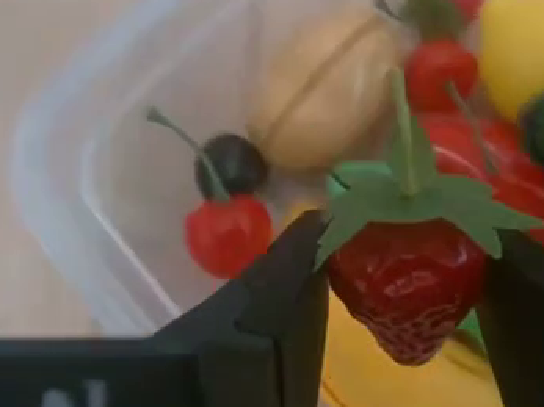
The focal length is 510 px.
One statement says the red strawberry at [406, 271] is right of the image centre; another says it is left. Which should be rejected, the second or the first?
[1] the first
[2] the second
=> 2
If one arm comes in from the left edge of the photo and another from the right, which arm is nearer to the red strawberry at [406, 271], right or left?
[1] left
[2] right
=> 2
